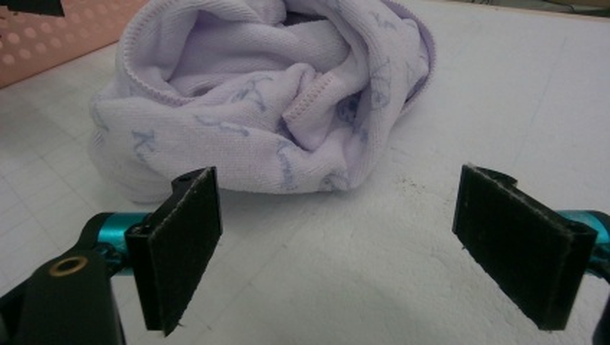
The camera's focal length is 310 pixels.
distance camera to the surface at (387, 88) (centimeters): 16.2
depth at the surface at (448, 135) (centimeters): 20.0
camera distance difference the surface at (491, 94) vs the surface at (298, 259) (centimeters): 7.9
